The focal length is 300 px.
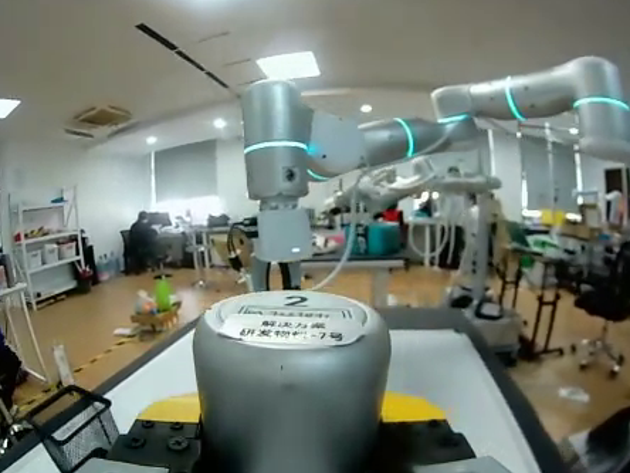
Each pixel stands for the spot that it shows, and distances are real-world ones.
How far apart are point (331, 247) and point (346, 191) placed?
1.124 ft

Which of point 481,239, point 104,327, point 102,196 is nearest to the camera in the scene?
point 481,239

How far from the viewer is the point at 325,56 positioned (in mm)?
2824

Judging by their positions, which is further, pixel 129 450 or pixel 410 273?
pixel 410 273

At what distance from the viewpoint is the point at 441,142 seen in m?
0.626

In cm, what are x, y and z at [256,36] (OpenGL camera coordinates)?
(-50.5, 187.5, -230.3)

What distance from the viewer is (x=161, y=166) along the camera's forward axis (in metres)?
5.172

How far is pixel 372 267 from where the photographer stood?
5.000ft

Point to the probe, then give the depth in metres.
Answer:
[290,395], 0.061 metres

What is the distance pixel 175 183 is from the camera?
5.213m

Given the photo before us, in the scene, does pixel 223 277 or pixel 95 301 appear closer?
pixel 95 301

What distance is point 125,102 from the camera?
10.048ft

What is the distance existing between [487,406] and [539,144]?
16.660ft

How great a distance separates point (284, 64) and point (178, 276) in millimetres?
3610

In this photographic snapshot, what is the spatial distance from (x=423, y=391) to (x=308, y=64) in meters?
3.350

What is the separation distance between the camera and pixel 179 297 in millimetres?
3484

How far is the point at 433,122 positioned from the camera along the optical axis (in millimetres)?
628

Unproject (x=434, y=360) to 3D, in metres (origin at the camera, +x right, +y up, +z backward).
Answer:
(0.213, -0.210, -0.464)
